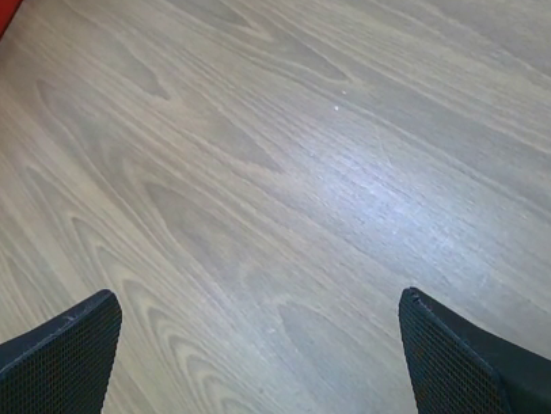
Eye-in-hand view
what depth is point x=311, y=329 at
Tell me briefly. -> Approximately 30.9 centimetres.
Hey, which is nearer the camera, point x=278, y=221 or point x=97, y=212? Tell me briefly. -> Point x=278, y=221 is closer.
Please determine how far apart point x=192, y=249 and point x=326, y=367 are. Tell me briefly. -> About 13.1 centimetres apart.
Give me the depth of point x=482, y=156. Tell me briefly. -> Maybe 28.7 centimetres.
Determine whether point x=293, y=18 is located at a distance greater than 30 centimetres from the camera. True or false? -> True.
What's the distance to point x=192, y=249 from the camera position? Tell me briefly. -> Point x=192, y=249 sits about 37.4 centimetres away.
Estimate the camera's range to point x=326, y=367. Tell me briefly. -> Close to 29.7 centimetres.
Quick check: how far is point x=278, y=221 from point x=482, y=156? Tell me briefly. -> About 12.8 centimetres, straight-line.
